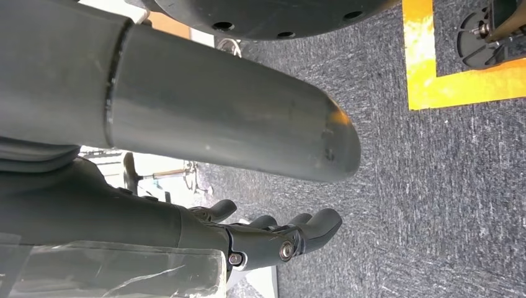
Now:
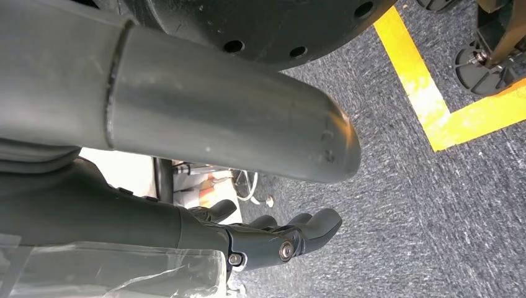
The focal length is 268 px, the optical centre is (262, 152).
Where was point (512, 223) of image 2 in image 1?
[446, 185]
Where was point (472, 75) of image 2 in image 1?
[469, 44]
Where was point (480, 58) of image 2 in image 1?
[483, 30]
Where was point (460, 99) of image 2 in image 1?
[450, 65]
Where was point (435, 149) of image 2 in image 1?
[410, 108]
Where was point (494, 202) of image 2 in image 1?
[439, 165]
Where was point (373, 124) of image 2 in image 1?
[363, 68]
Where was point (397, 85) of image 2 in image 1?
[398, 34]
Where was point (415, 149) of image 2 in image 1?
[393, 103]
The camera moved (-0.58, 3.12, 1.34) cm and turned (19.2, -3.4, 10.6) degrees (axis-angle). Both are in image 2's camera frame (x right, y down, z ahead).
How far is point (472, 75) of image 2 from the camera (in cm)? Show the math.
Match in image 1: (469, 44)
Lens distortion: small
With the camera's turn undone = (469, 44) rotated by (-19.2, 3.4, -10.6) degrees = (459, 101)
Parallax in y = 101 - 75 = 26 px
Pixels from centre = 101 - 152 = -51 px
Depth = (focal length · move down - pixels from centre · move ahead) / parallax = (268 · 3.12 - (-51) · 1.34) / 26 = (836.16 - (-68.34)) / 26 = 904.5 / 26 = 34.8 cm
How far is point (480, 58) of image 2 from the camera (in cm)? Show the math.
Match in image 1: (483, 30)
Lens distortion: small
With the camera's turn undone = (483, 30) rotated by (-19.2, 3.4, -10.6) degrees = (467, 88)
Parallax in y = 88 - 58 = 30 px
Pixels from centre = 88 - 152 = -64 px
Depth = (focal length · move down - pixels from centre · move ahead) / parallax = (268 · 3.12 - (-64) · 1.34) / 30 = (836.16 - (-85.76)) / 30 = 921.92 / 30 = 30.7 cm
